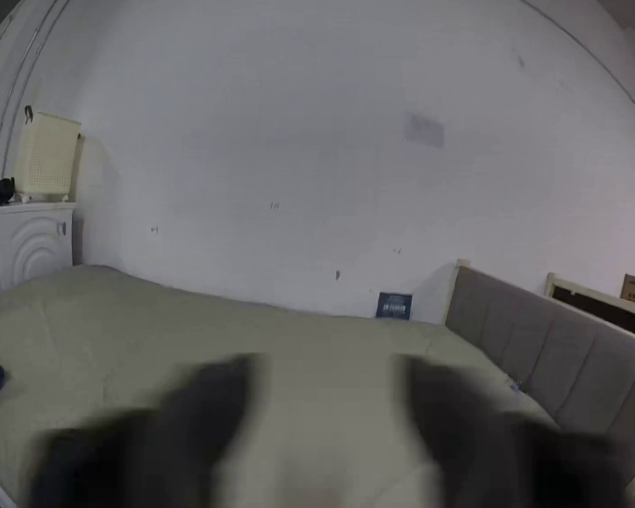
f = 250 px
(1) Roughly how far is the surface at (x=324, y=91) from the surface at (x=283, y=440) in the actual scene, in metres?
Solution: 1.365 metres.
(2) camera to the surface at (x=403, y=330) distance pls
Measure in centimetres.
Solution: 106.5 centimetres.
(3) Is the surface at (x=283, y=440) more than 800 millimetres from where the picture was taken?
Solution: No.
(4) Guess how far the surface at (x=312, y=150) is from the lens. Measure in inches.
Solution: 44.9 inches.
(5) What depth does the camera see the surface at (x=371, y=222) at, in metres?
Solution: 1.193 metres.
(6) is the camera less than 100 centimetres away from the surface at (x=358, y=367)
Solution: Yes.
